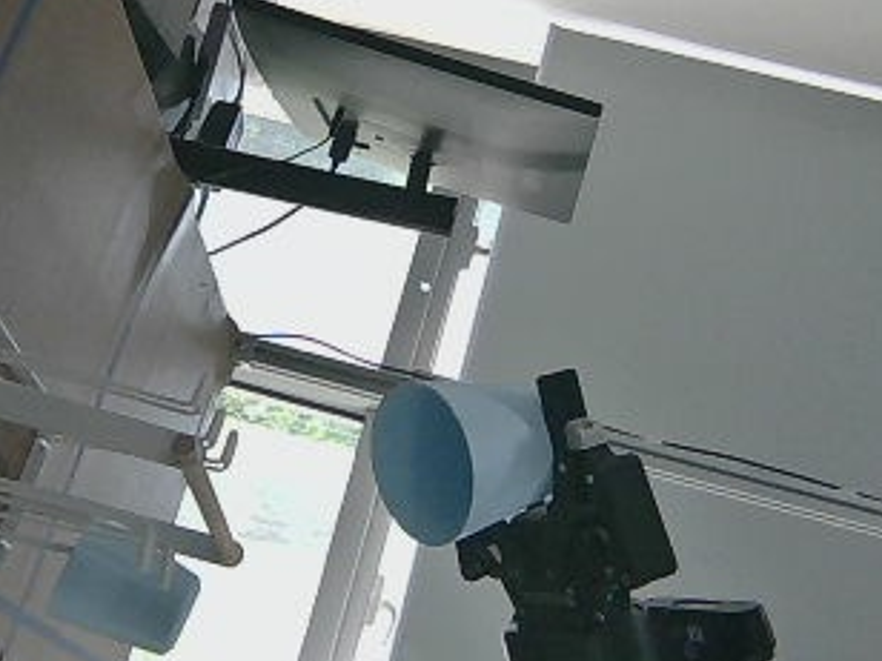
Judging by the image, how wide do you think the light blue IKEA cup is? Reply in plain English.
Best guess: 9.2 centimetres.
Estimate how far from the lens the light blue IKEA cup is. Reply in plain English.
Looks like 67.1 centimetres.
